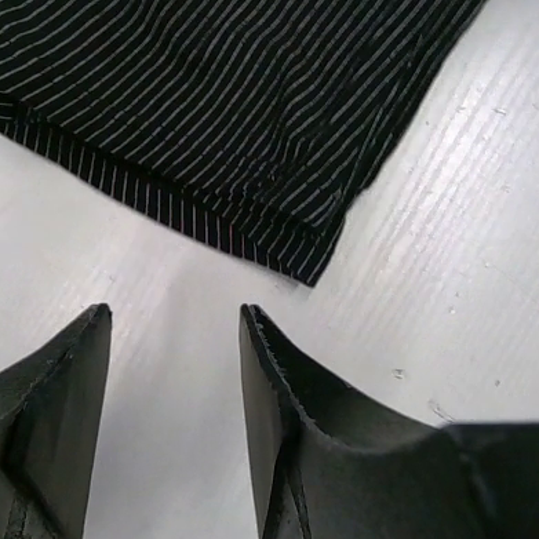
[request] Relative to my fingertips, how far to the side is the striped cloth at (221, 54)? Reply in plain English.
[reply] The left-right offset of the striped cloth at (221, 54) with respect to the end effector is 0.015m right.
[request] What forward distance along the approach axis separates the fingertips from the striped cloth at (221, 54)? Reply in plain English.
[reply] Along the gripper's pointing direction, the striped cloth at (221, 54) lies ahead of the fingertips by 0.118m.
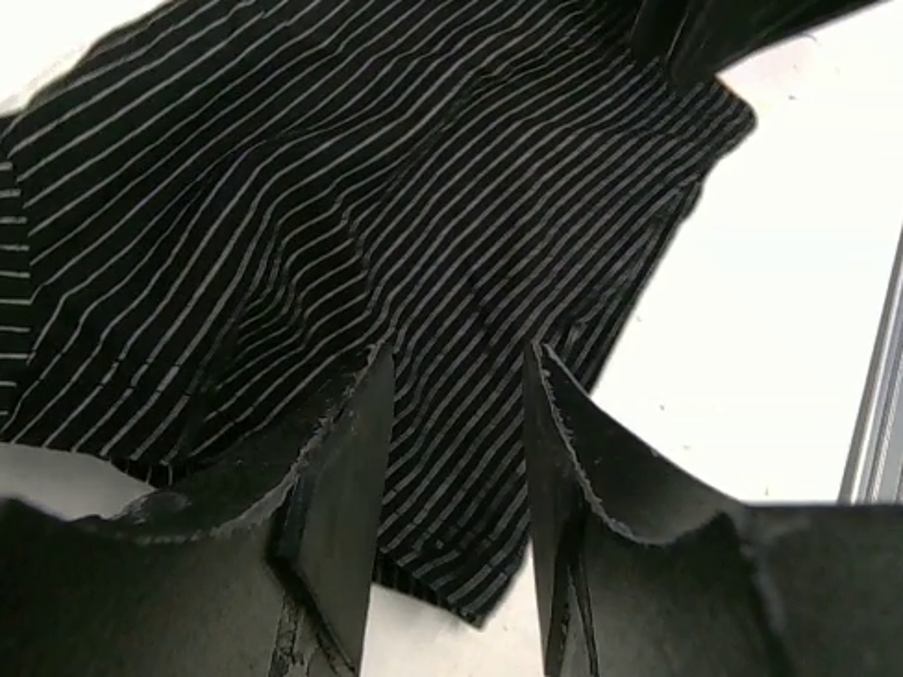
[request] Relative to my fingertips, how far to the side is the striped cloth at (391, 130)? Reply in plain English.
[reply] The left-right offset of the striped cloth at (391, 130) with respect to the end effector is 0.023m left.
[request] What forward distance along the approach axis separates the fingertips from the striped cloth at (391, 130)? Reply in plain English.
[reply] Along the gripper's pointing direction, the striped cloth at (391, 130) lies ahead of the fingertips by 0.083m.
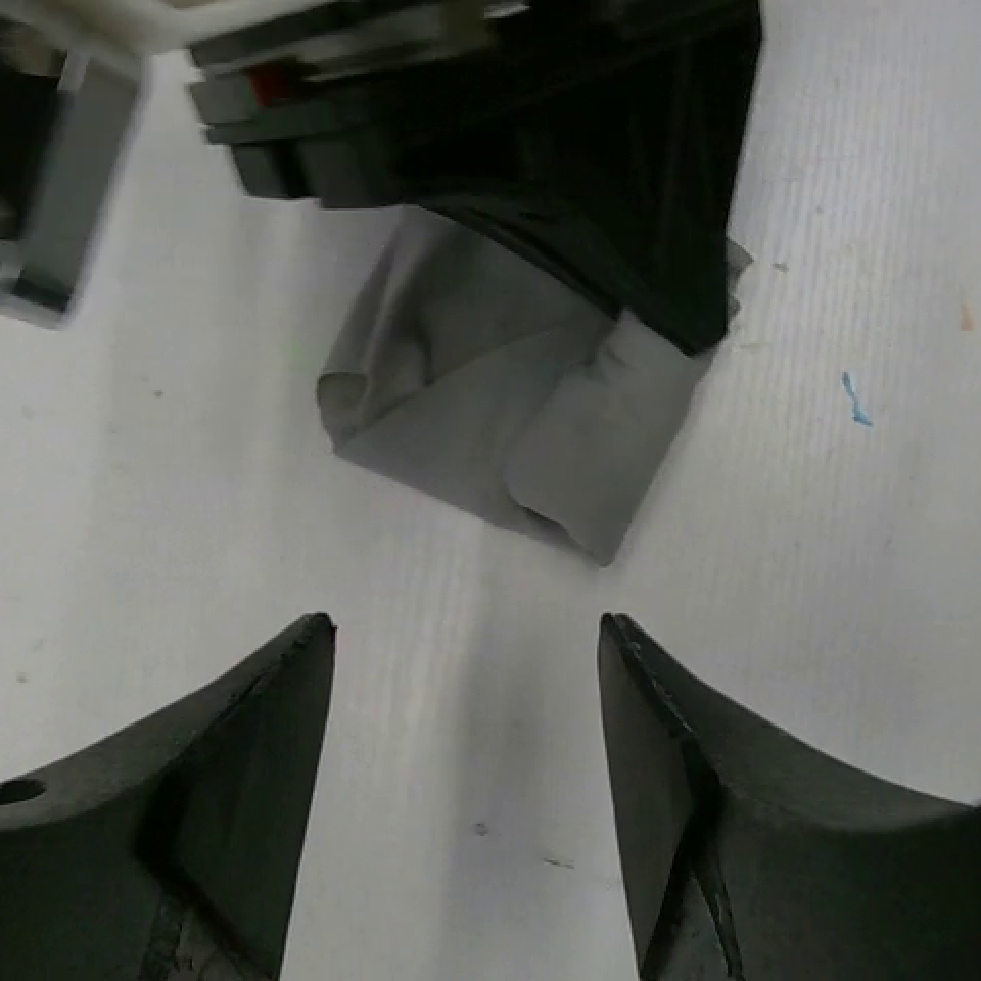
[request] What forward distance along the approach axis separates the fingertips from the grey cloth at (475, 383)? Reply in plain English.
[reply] Along the gripper's pointing direction, the grey cloth at (475, 383) lies ahead of the fingertips by 0.100m.
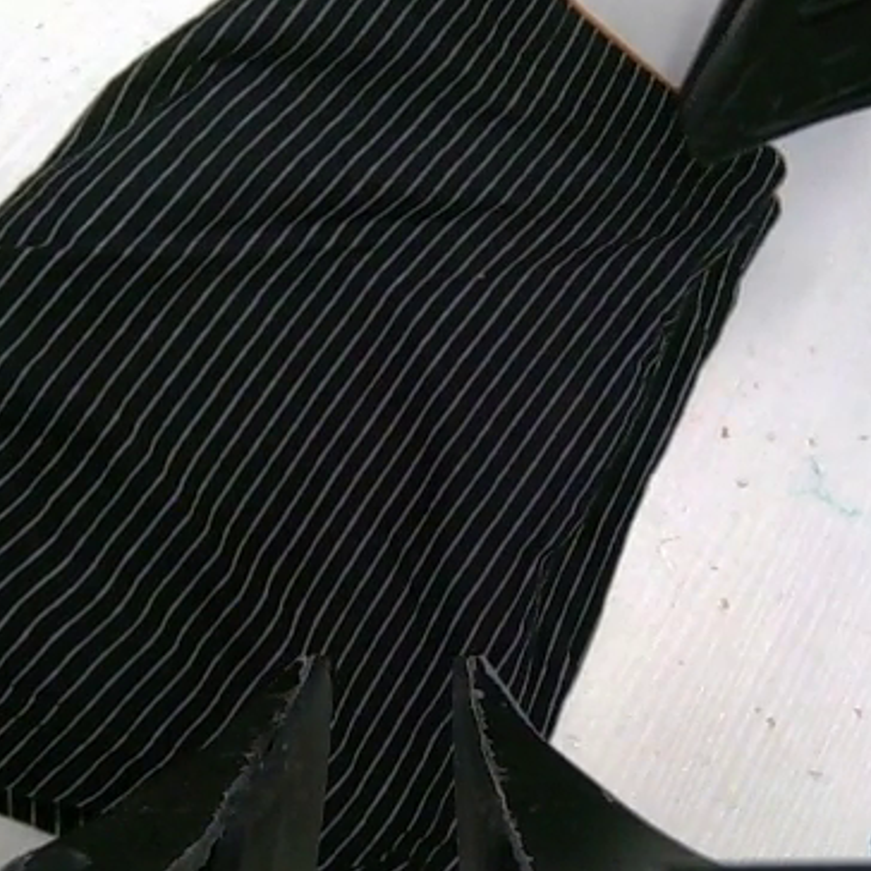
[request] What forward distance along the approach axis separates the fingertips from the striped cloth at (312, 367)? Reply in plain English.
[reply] Along the gripper's pointing direction, the striped cloth at (312, 367) lies ahead of the fingertips by 0.097m.
